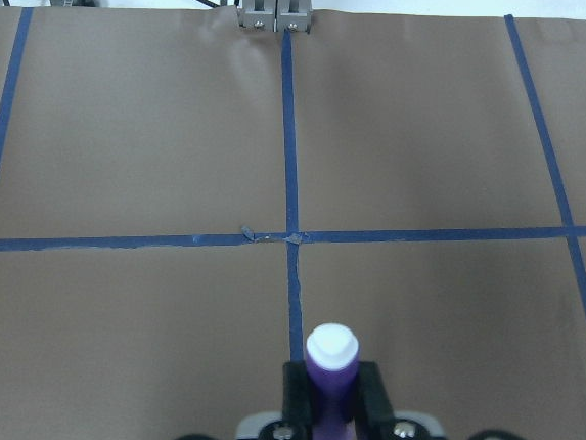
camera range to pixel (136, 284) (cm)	37
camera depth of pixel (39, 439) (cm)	32
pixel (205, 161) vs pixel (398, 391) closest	pixel (398, 391)
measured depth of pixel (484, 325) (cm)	38
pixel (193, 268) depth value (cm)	38
